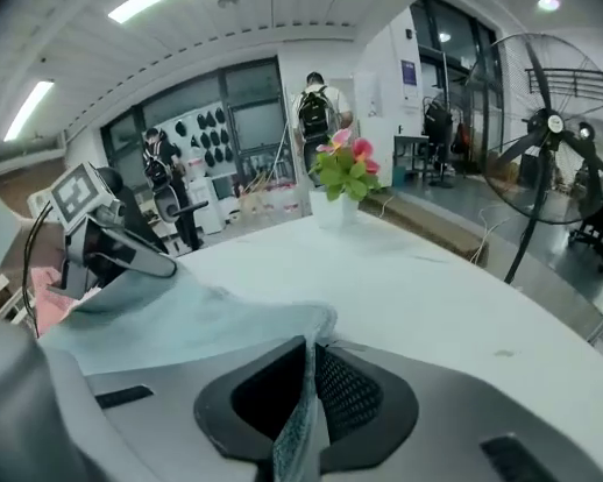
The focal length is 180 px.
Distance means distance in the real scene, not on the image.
The segment joining point [284, 200] and point [217, 231] has a length of 115 centimetres.
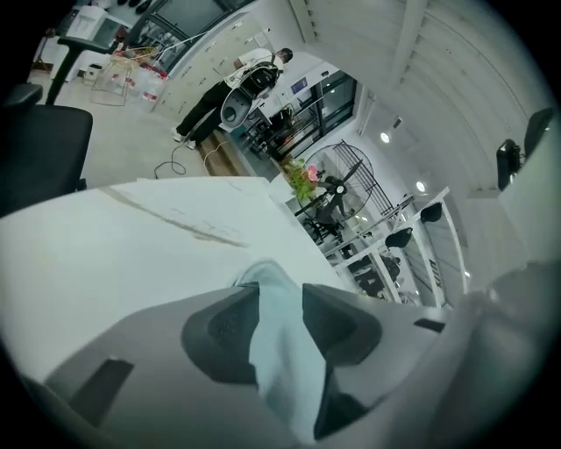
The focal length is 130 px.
The segment joining point [280, 121] and point [171, 144] has a length of 271 centimetres.
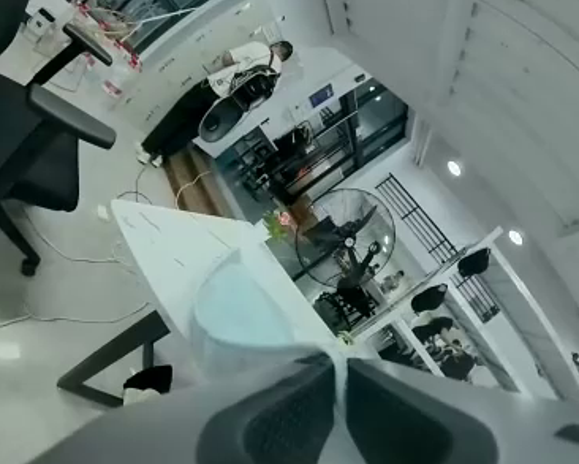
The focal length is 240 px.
The segment joining point [475, 339] and point [364, 298] has a length of 149 centimetres.
